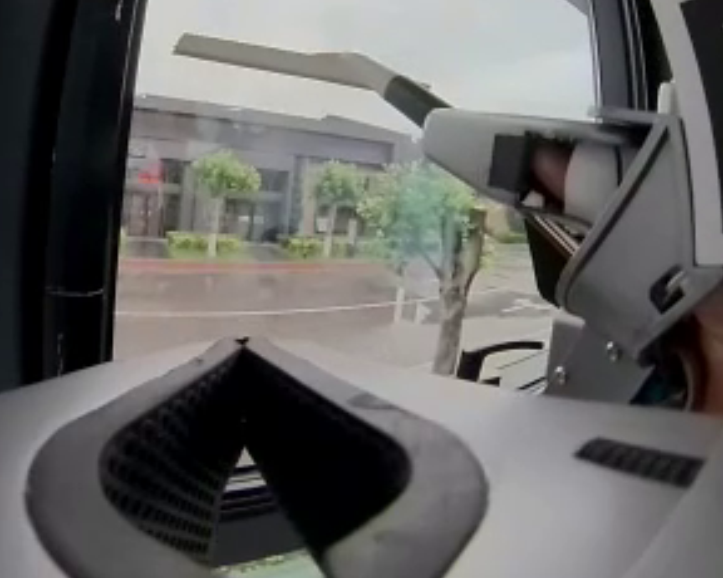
The photo places the point at (495, 126) at a depth of 12.8 cm.
Between the point at (176, 463) and the point at (104, 1), the one that comes first in depth is the point at (176, 463).
Measured in 3D, the distance from the point at (513, 152) to the point at (495, 126) is 1.2 cm.
